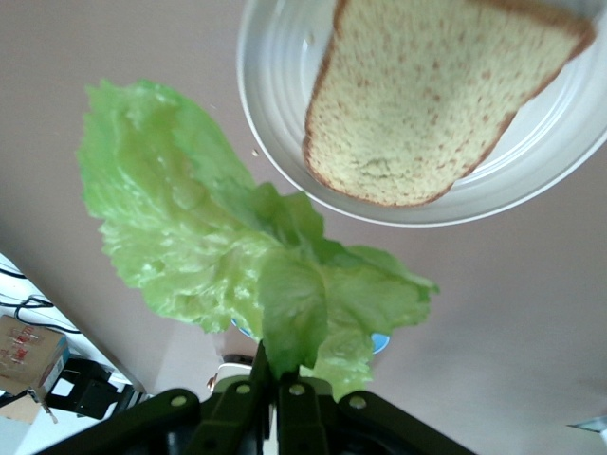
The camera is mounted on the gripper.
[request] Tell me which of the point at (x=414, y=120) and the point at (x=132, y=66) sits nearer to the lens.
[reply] That would be the point at (x=414, y=120).
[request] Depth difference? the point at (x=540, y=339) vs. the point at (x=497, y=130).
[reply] By about 20.9 cm.
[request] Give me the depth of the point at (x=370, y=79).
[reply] 18.0 cm, roughly.
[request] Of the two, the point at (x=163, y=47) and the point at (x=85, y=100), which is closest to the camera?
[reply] The nearer one is the point at (x=163, y=47).
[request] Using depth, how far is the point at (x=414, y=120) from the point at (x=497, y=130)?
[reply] About 4.6 cm.
